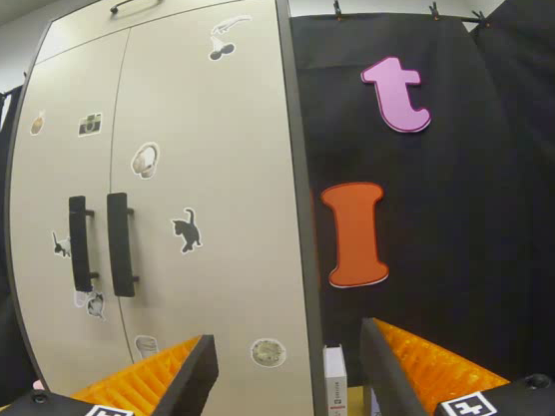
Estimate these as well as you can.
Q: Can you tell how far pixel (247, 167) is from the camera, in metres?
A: 0.359 metres
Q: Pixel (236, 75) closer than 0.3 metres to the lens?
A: nope
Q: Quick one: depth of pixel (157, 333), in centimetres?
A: 35.2 centimetres
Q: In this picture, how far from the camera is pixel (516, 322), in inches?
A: 29.2 inches
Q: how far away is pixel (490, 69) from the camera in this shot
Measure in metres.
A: 0.783 metres
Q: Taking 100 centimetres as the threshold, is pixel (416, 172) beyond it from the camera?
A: nope
